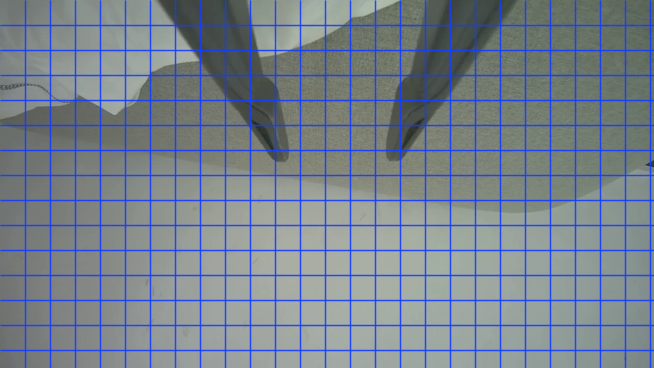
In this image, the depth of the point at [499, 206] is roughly 410 millimetres.
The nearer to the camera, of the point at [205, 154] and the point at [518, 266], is the point at [205, 154].
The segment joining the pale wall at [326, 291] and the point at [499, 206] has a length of 332 millimetres.
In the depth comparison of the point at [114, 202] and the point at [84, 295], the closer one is the point at [84, 295].
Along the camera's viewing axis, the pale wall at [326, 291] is 458 millimetres out.
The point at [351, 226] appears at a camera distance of 535 millimetres.
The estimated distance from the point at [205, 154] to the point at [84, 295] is 338 millimetres.
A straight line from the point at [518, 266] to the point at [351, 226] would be 378 millimetres long.
